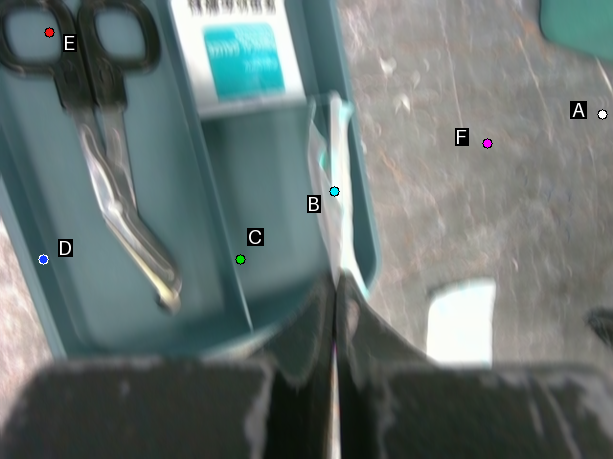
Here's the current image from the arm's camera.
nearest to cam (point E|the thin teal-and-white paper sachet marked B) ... the thin teal-and-white paper sachet marked B
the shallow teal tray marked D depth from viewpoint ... 7 inches
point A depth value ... 13 inches
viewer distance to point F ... 11 inches
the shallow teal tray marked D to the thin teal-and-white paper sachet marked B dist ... 5 inches
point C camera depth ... 9 inches
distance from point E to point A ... 16 inches
